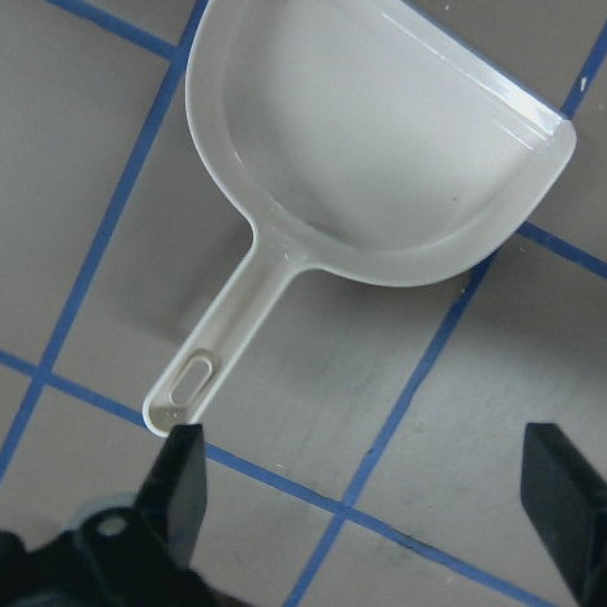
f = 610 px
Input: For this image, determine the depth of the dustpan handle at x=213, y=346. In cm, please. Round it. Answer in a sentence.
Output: Along the camera's viewing axis, the dustpan handle at x=213, y=346 is 35 cm out.
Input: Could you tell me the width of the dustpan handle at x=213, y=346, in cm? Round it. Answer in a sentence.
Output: A grasp on the dustpan handle at x=213, y=346 requires a jaw opening of about 3 cm.
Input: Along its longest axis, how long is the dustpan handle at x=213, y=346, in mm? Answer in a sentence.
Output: Judging from the image, the dustpan handle at x=213, y=346 is about 137 mm long.
